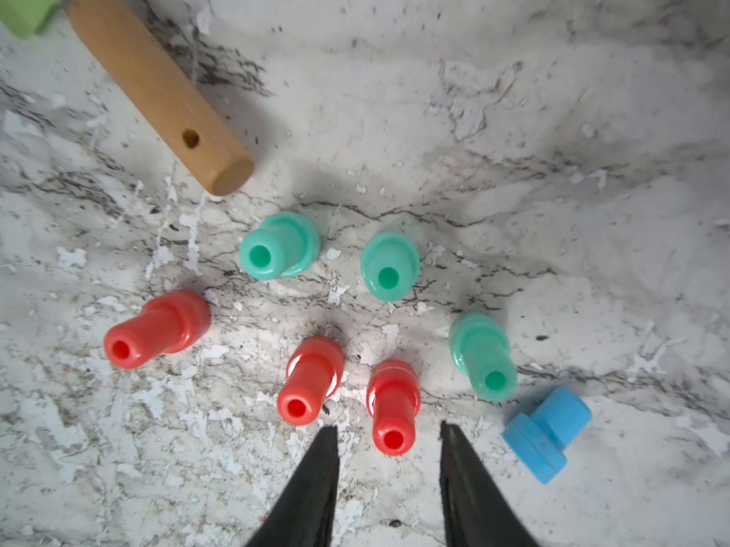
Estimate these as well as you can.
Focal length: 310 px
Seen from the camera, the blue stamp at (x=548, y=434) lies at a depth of 13.8 cm.
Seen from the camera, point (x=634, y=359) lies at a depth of 14.8 cm.
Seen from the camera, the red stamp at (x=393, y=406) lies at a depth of 13.0 cm.
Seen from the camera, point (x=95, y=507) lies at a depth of 19.4 cm.
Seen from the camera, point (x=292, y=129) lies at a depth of 14.0 cm.
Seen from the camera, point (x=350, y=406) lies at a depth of 16.6 cm.
